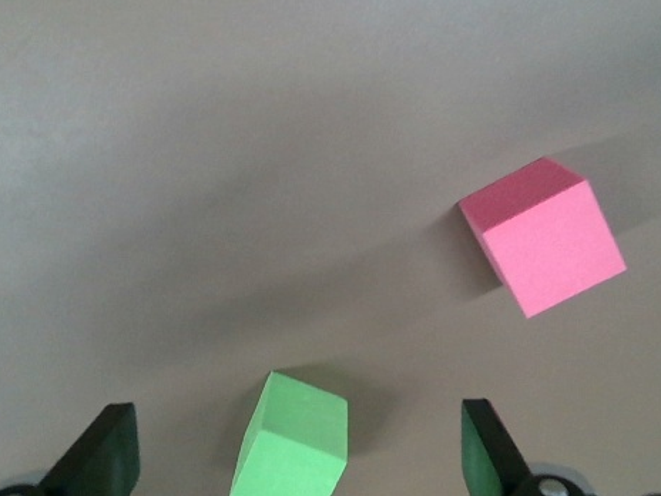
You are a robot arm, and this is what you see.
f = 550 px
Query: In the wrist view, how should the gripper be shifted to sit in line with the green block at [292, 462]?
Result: 0.015 meters to the left, 0.114 meters down
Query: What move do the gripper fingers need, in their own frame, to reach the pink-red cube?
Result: 0.118 meters to the right, 0.035 meters up, 0.129 meters forward
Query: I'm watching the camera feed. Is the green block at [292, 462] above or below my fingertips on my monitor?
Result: below
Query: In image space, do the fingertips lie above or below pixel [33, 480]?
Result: above
